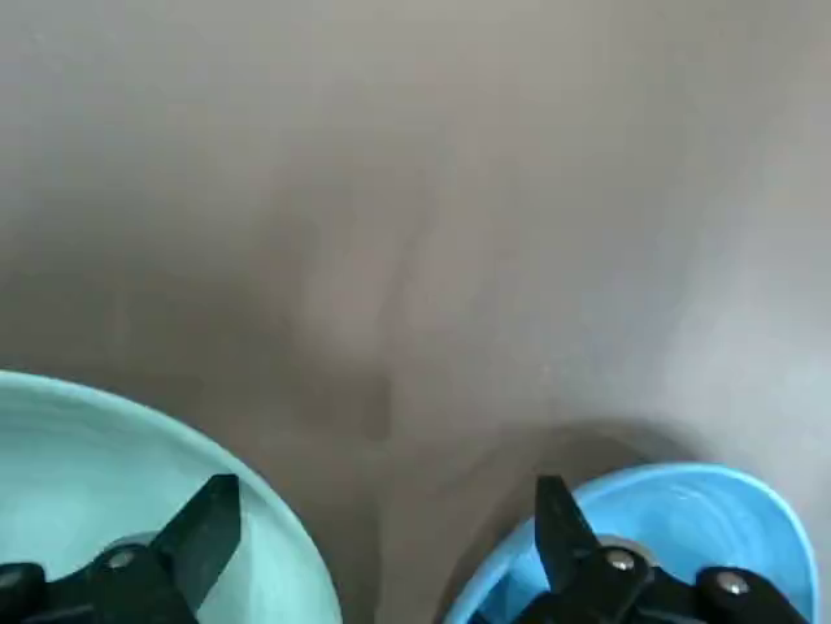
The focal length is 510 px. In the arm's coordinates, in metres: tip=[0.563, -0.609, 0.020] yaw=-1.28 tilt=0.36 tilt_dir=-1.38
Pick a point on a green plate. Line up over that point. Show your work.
Green plate: pixel (118, 467)
Where the gripper would land: (377, 462)
Offset right in the image ~ -0.076 m
Offset up in the image ~ 0.011 m
Image right, in the arm's axes = (cos(yaw), sin(yaw)) = (cos(-1.28), sin(-1.28)) = (0.287, -0.958)
Image up, in the arm's axes = (-sin(yaw), cos(yaw)) = (0.958, 0.287)
Move = offset right * image right + offset up * image up = -0.076 * (0.287, -0.958) + 0.011 * (0.958, 0.287) = (-0.011, 0.076) m
New position = tip + move = (0.563, -0.609) + (-0.011, 0.076) = (0.552, -0.533) m
Length of the move = sqrt((-0.011)**2 + 0.076**2) = 0.077 m
Already lined up (within 0.02 m)? 0.077 >= 0.02, so no
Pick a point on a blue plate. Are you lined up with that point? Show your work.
Blue plate: pixel (677, 521)
Where the gripper would land: (377, 462)
Offset right in the image ~ 0.118 m
Offset up in the image ~ -0.038 m
Image right, in the arm's axes = (cos(yaw), sin(yaw)) = (cos(-1.28), sin(-1.28)) = (0.287, -0.958)
Image up, in the arm's axes = (-sin(yaw), cos(yaw)) = (0.958, 0.287)
Move = offset right * image right + offset up * image up = 0.118 * (0.287, -0.958) + (-0.038) * (0.958, 0.287) = (-0.003, -0.124) m
New position = tip + move = (0.563, -0.609) + (-0.003, -0.124) = (0.560, -0.733) m
Length of the move = sqrt((-0.003)**2 + (-0.124)**2) = 0.124 m
Lined up (within 0.02 m)? 0.124 >= 0.02, so no
